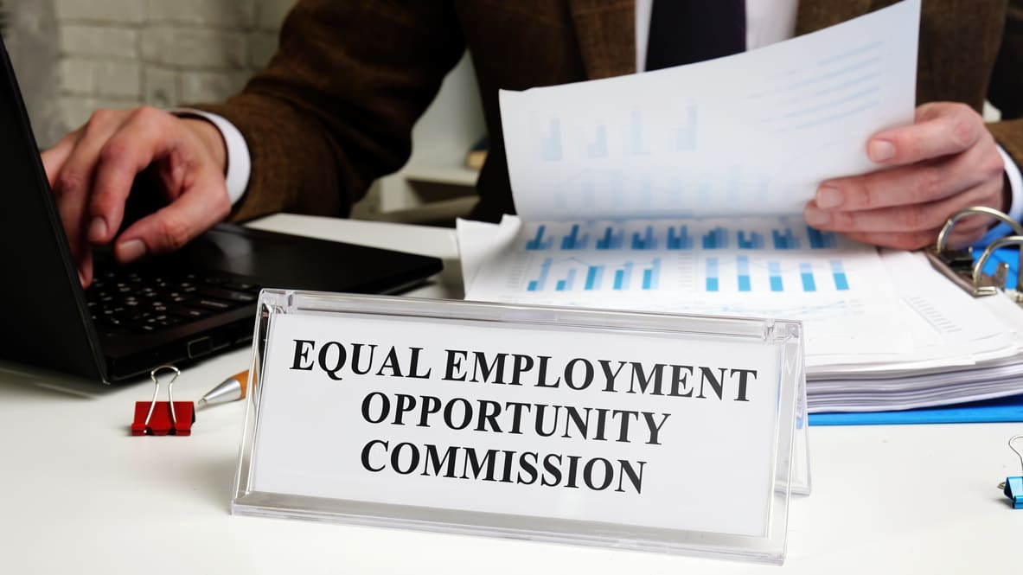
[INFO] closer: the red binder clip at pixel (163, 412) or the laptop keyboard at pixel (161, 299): The red binder clip.
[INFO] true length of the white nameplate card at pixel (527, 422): 7.4 inches.
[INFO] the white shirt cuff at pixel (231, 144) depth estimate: 34.5 inches.
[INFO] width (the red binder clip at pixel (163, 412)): 0.9 inches.
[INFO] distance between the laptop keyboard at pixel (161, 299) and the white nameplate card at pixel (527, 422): 9.5 inches.
